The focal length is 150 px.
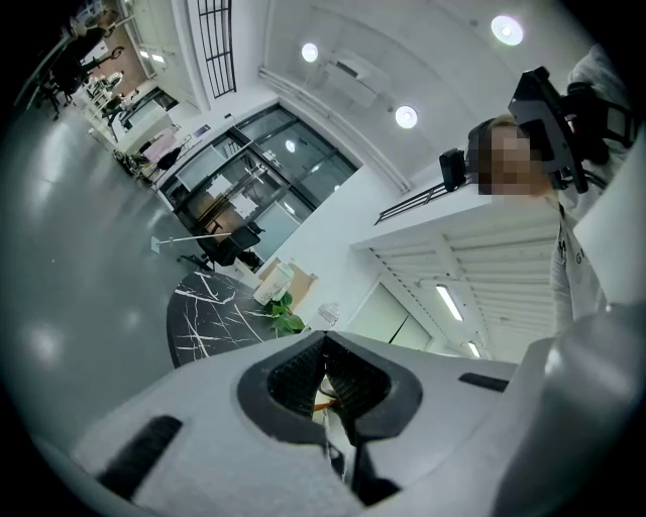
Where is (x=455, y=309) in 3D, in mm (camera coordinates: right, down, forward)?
(2466, 972, 2251)

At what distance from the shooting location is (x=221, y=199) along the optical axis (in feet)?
10.225

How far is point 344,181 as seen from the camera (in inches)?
159.48

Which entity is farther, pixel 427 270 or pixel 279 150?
pixel 279 150

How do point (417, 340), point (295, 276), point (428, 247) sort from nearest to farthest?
1. point (428, 247)
2. point (295, 276)
3. point (417, 340)

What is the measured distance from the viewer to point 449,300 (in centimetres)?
221.2

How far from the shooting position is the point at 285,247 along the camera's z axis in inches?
126.89

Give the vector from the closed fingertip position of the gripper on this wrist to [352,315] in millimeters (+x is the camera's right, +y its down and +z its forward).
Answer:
(693, 1357, 3434)

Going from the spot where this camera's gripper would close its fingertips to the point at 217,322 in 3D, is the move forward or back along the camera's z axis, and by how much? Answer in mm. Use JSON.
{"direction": "forward", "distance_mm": 143}

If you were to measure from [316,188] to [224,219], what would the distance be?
7.943 feet

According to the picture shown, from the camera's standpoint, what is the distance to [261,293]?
587mm

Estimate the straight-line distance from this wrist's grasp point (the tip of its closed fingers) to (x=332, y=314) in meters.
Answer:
0.462

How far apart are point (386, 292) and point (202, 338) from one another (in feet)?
13.716

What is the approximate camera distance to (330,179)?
155.10 inches

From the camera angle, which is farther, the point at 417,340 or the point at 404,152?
the point at 417,340

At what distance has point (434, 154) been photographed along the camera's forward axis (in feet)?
9.089

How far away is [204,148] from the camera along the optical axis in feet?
9.527

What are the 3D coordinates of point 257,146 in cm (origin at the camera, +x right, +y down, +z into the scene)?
(-173.7, -292.2, 331.3)

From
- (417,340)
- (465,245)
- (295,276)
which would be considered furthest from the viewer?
(417,340)

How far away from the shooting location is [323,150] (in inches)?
154.86

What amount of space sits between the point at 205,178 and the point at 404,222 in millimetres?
4457

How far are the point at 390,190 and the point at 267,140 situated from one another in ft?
12.255

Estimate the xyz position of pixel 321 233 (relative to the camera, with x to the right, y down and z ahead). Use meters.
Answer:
(-0.056, -0.550, 3.457)

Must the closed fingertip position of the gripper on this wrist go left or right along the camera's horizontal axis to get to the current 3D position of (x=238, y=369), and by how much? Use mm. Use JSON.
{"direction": "left", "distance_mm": 46}

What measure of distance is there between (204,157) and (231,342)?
16.021 ft

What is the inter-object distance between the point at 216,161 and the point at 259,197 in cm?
161.4

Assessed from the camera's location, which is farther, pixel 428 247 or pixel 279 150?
pixel 279 150
